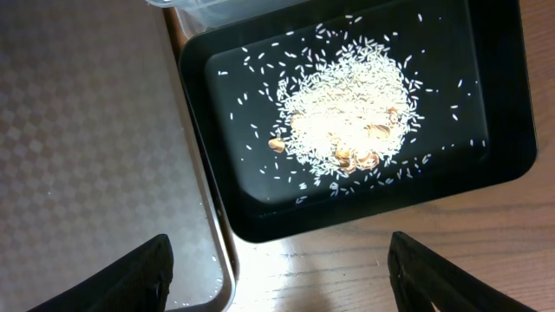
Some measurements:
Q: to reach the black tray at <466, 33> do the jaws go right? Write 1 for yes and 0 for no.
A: 1
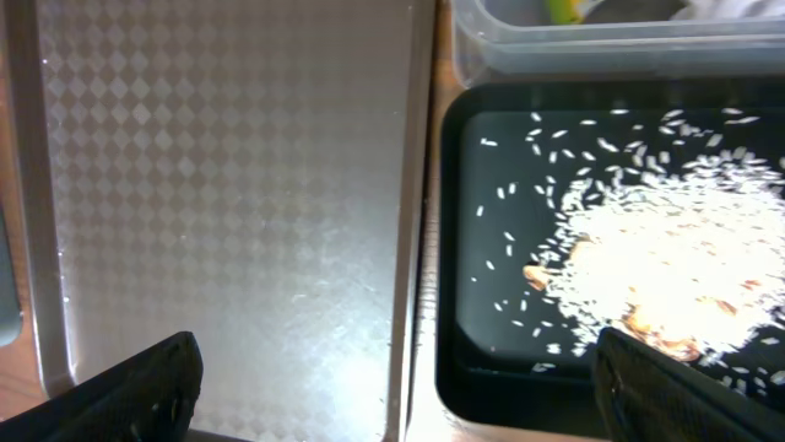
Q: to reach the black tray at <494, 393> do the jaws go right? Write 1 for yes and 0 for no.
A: 1
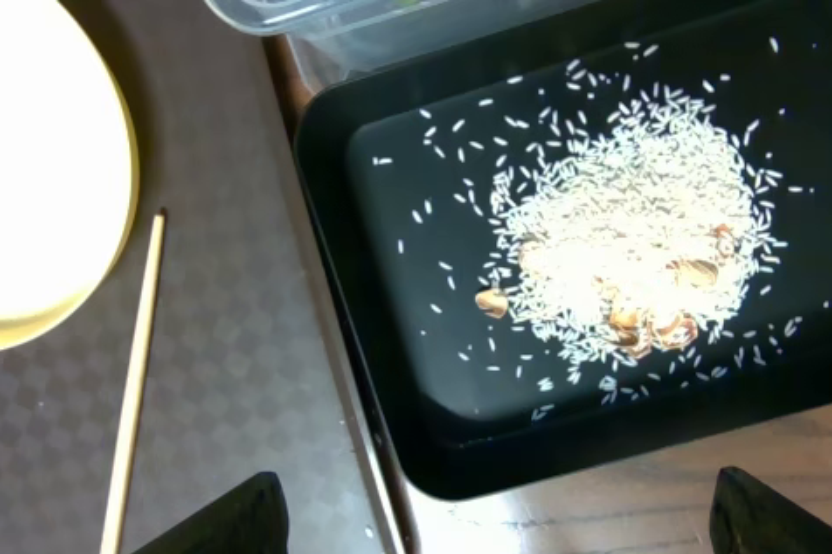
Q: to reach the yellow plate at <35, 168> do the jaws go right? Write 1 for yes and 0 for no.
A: 0
